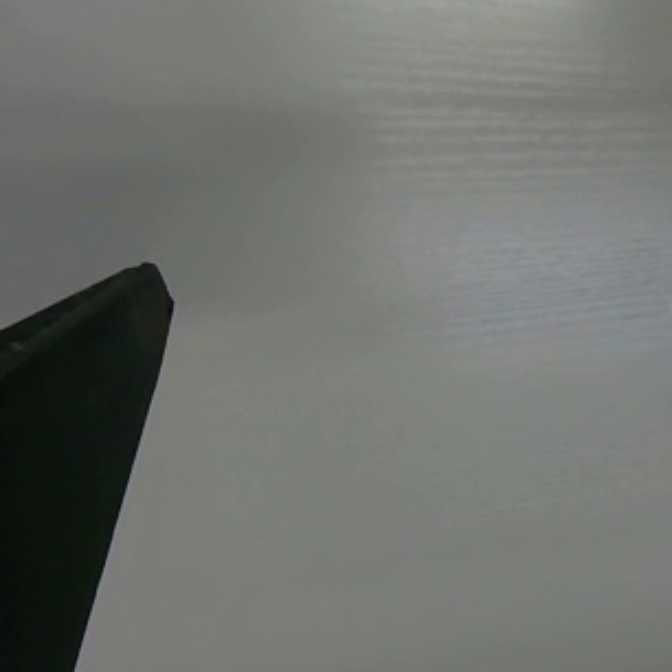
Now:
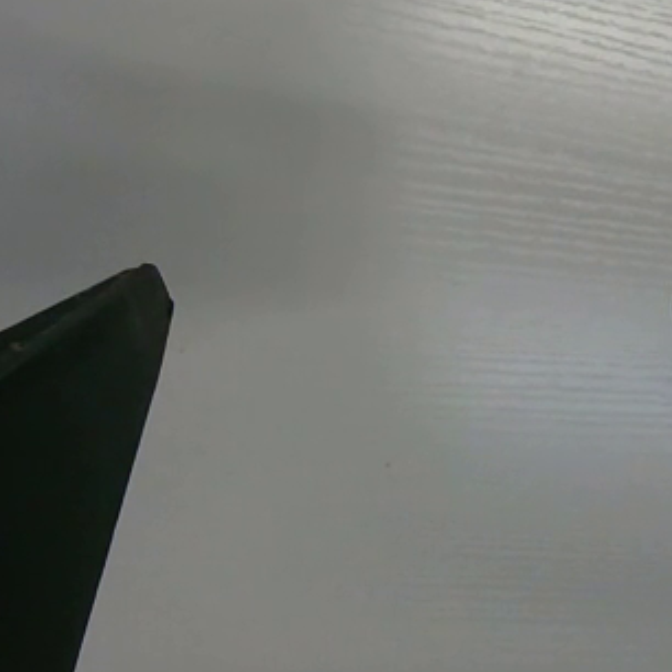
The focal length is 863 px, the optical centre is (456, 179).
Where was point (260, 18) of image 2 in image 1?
[133, 12]
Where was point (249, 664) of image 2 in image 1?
[243, 656]
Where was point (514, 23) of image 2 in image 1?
out of view
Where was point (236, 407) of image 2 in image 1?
[182, 413]
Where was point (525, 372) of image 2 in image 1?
[476, 332]
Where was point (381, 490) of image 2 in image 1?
[347, 471]
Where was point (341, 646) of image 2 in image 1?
[333, 625]
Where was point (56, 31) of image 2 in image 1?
out of view
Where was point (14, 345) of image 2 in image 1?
on the gripper
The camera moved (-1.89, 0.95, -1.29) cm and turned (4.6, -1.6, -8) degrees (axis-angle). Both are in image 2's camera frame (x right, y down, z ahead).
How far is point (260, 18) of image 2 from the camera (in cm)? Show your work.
Match in image 1: (133, 12)
Lens distortion: small
Corrected for the turn = (133, 12) rotated by (-4.6, 1.6, 8) degrees = (185, 44)
Disparity in x = 185 - 260 = -75 px
Pixels from centre = 185 - 456 = -271 px
Depth = (focal length * move right - pixels from centre * move ahead) / disparity = (863 * (-1.89) - (-271) * (-1.29)) / (-75) = (-1631.07 - 349.59) / (-75) = -1980.66 / (-75) = 26.4 cm
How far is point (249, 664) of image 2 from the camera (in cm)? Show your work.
Match in image 1: (243, 656)
Lens distortion: small
Corrected for the turn = (243, 656) rotated by (-4.6, 1.6, 8) degrees = (187, 712)
Disparity in x = 187 - 249 = -62 px
Pixels from centre = 187 - 456 = -269 px
Depth = (focal length * move right - pixels from centre * move ahead) / disparity = (863 * (-1.89) - (-269) * (-1.29)) / (-62) = (-1631.07 - 347.01) / (-62) = -1978.08 / (-62) = 31.9 cm
